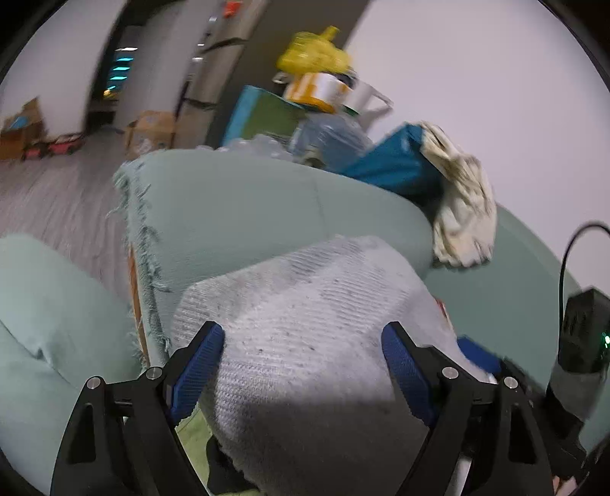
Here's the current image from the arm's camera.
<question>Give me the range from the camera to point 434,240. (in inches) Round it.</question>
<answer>about 21in</answer>
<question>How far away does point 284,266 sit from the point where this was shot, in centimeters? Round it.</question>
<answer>about 14cm</answer>
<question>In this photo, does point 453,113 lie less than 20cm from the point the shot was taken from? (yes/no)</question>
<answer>no</answer>
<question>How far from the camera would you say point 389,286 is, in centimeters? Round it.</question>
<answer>about 16cm</answer>
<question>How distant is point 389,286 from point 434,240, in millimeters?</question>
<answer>about 482mm</answer>
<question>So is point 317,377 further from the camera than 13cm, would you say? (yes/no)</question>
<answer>no</answer>
